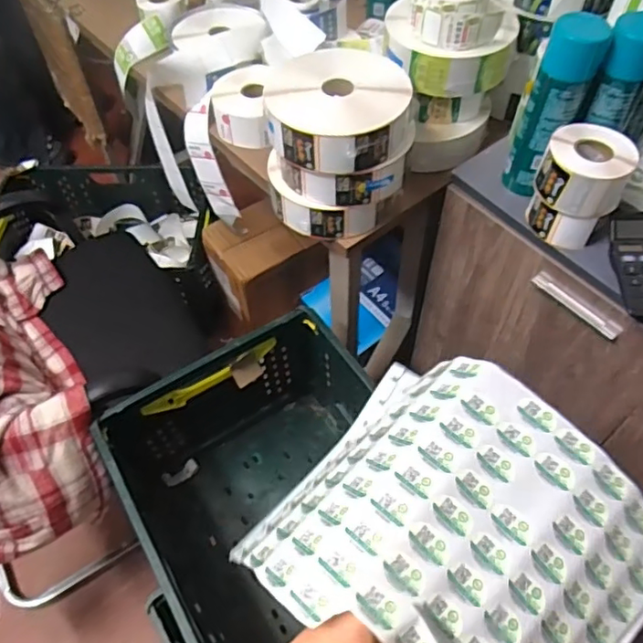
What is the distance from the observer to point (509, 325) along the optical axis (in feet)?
3.00

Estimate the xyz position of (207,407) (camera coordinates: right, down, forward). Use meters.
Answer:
(-0.205, 0.156, 1.041)

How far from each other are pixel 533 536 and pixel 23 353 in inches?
38.73

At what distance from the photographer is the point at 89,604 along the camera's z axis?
4.012ft

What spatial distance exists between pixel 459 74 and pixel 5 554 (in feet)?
3.14

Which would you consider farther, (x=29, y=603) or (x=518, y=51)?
(x=29, y=603)

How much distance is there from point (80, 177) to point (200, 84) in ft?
2.66

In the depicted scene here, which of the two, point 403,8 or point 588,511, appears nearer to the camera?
point 588,511

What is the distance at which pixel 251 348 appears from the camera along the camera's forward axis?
0.95 meters

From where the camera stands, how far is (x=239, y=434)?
1.14m

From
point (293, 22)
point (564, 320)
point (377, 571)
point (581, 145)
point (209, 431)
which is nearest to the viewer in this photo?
point (377, 571)

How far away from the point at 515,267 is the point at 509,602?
2.016 ft

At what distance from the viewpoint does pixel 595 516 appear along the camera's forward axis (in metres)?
0.33

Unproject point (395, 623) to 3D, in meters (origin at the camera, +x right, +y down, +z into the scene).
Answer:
(0.036, 0.147, 0.282)

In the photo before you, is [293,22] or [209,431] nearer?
[293,22]

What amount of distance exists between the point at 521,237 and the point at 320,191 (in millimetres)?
288

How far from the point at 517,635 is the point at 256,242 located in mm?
1176

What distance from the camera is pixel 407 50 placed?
0.81 m

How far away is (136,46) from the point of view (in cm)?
111.3

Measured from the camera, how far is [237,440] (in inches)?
44.76

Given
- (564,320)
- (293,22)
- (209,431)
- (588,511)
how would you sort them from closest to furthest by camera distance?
(588,511)
(564,320)
(293,22)
(209,431)

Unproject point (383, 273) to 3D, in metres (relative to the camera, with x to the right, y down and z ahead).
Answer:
(0.149, -0.116, 1.399)

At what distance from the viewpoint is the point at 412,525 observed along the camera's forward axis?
30.8 cm
